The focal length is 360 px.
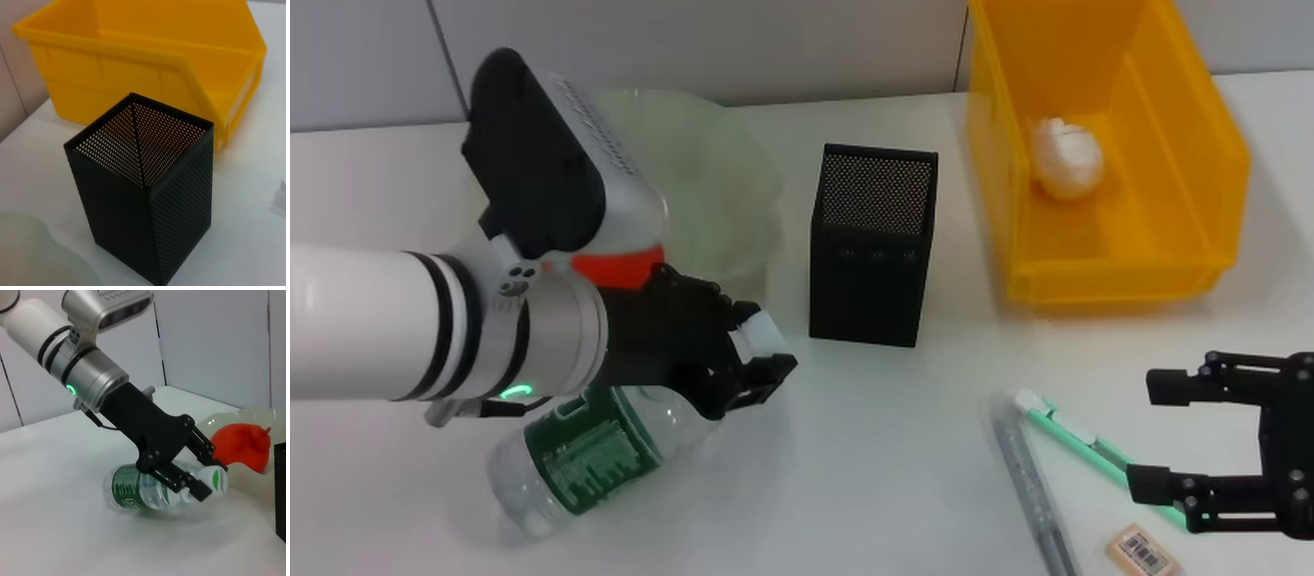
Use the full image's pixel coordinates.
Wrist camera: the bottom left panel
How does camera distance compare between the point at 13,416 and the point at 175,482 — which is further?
the point at 13,416

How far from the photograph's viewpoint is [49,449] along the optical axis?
2.433 feet

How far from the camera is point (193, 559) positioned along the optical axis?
392 millimetres

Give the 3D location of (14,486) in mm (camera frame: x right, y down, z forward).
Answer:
(-215, 90, 622)

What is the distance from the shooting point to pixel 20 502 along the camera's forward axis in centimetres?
56.8

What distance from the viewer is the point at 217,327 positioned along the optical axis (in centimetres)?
76.3

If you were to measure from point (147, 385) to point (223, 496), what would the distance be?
58.9 centimetres

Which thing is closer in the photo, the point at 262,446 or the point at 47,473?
the point at 262,446

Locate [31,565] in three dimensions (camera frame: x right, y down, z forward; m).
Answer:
(-0.130, 0.154, 0.430)

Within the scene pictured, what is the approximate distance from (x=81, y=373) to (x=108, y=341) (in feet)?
1.96

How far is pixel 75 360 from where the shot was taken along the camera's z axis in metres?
0.37

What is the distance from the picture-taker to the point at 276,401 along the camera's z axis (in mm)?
679

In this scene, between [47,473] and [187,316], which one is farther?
[187,316]

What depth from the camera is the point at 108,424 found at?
2.708 ft

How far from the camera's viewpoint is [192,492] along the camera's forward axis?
35.3 cm

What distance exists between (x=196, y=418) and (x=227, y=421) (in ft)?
0.56

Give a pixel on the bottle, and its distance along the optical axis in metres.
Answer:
[157, 490], 0.416 metres

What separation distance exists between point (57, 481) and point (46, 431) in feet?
0.85
